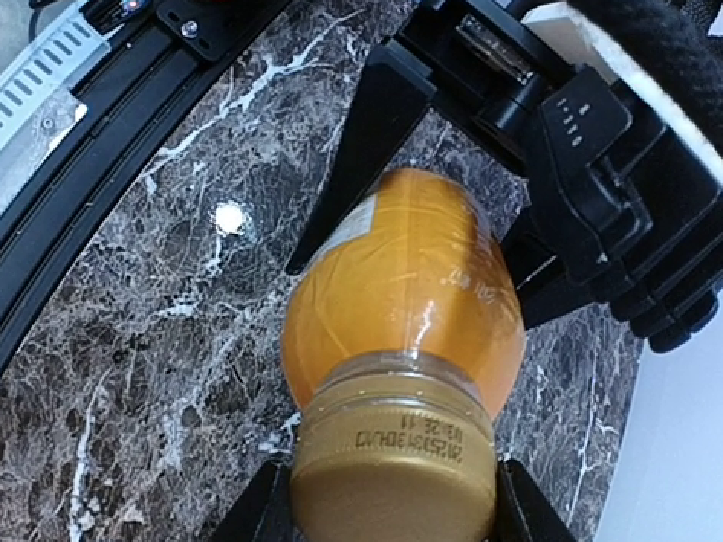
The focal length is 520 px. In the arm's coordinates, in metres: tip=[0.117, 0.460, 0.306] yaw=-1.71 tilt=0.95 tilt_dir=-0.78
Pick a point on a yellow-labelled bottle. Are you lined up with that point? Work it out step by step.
Yellow-labelled bottle: pixel (402, 336)
Going straight down, the gripper lands at: (392, 485)
Error right in the picture ≈ 0.006 m
Error up in the picture ≈ 0.031 m
Picture right, in the arm's axes = (cos(yaw), sin(yaw)) = (cos(-1.71), sin(-1.71)) = (-0.139, -0.990)
Picture up, in the arm's axes = (-sin(yaw), cos(yaw)) = (0.990, -0.139)
Move = error right * picture right + error up * picture up = 0.006 * (-0.139, -0.990) + 0.031 * (0.990, -0.139) = (0.030, -0.010) m
Goal = tip + move = (0.117, 0.460) + (0.030, -0.010) = (0.147, 0.450) m
Distance to move = sqrt(0.030^2 + (-0.010)^2) = 0.032 m
Lined up (within 0.02 m)? 0.032 >= 0.02, so no
